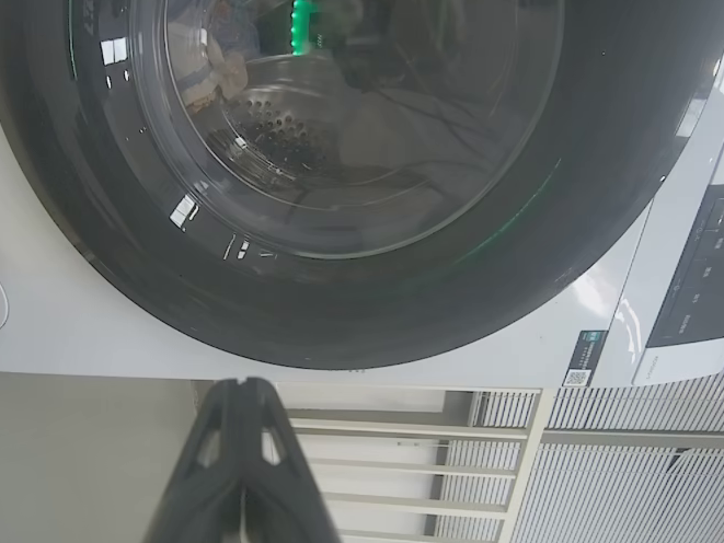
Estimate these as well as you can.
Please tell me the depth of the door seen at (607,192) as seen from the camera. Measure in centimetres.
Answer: That's 39.1cm.
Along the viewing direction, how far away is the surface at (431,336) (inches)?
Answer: Estimated at 17.2in.
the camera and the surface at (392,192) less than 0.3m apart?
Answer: No
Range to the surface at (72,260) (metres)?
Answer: Close to 0.446m.
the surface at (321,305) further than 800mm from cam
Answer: No
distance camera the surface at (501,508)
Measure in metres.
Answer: Depth: 1.965m.
